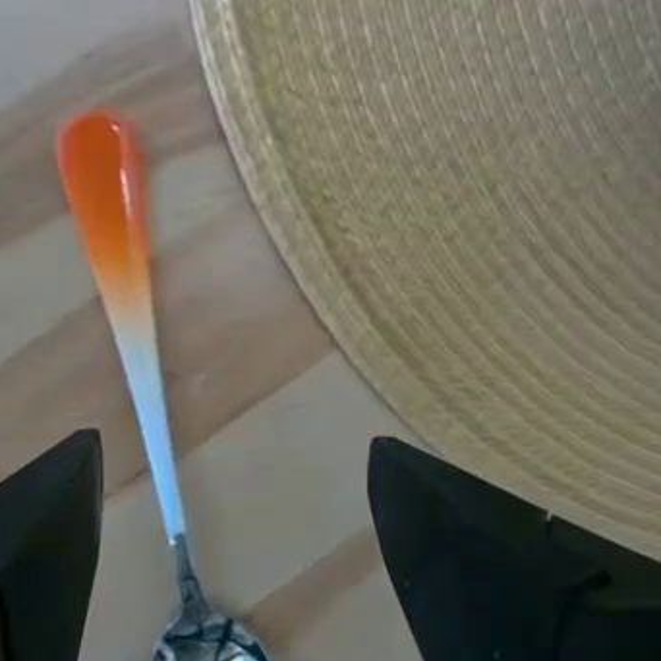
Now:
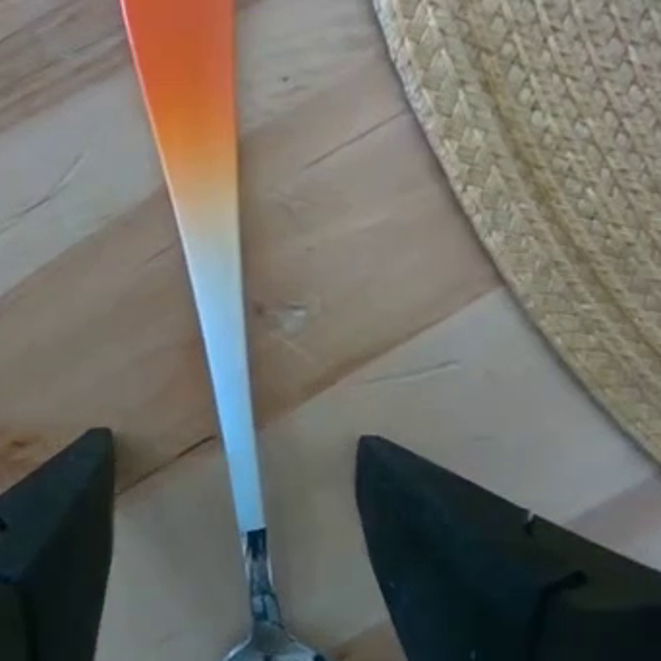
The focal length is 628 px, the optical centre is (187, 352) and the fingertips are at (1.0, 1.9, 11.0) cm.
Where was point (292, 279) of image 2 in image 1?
[194, 353]
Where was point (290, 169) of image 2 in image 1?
[187, 277]
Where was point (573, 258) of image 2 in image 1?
[380, 328]
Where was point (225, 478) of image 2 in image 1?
[154, 498]
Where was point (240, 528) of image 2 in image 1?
[168, 532]
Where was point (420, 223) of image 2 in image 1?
[279, 310]
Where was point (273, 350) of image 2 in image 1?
[184, 403]
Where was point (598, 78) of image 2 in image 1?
[386, 208]
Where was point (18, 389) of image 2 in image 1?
out of view
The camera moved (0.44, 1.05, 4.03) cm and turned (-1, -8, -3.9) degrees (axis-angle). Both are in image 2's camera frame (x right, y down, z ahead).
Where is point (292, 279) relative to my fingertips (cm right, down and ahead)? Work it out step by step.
Same point in image 1: (194, 353)
Lens distortion: small
With the camera's turn undone = (194, 353) rotated by (1, 8, 3.9) degrees = (283, 345)
Shift in y = 345 - 279 = 66 px
Pixels from centre = 345 - 352 = -7 px
Depth = (focal length · move down - pixels from centre · move ahead) / shift = (628 · 1.05 - (-7) · 4.03) / 66 = (659.4 - (-28.21)) / 66 = 687.61 / 66 = 10.4 cm
Right of the camera = (x - centre x) · depth / focal length = (292 - 187) · 10.4 / 628 = 1.7 cm
Down from the camera = (y - centre y) · depth / focal length = (279 - 352) · 10.4 / 628 = -1.2 cm
From the fingertips = (right, down, depth) - fingertips = (1.7, -1.2, 10.4) - (1.0, 1.9, 11.0) = (0.7, -3.1, -0.6) cm
Between the fingers? no
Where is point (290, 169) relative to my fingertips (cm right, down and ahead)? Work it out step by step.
Same point in image 1: (187, 277)
Lens distortion: small
With the camera's turn undone = (187, 277) rotated by (1, 8, 3.9) degrees = (281, 268)
Shift in y = 268 - 169 = 99 px
Pixels from centre = 268 - 352 = -84 px
Depth = (focal length · move down - pixels from centre · move ahead) / shift = (628 · 1.05 - (-84) · 4.03) / 99 = (659.4 - (-338.52)) / 99 = 997.92 / 99 = 10.1 cm
Right of the camera = (x - centre x) · depth / focal length = (290 - 187) · 10.1 / 628 = 1.7 cm
Down from the camera = (y - centre y) · depth / focal length = (169 - 352) · 10.1 / 628 = -2.9 cm
From the fingertips = (right, down, depth) - fingertips = (1.7, -2.9, 10.1) - (1.0, 1.9, 11.0) = (0.7, -4.8, -0.9) cm
Between the fingers? no
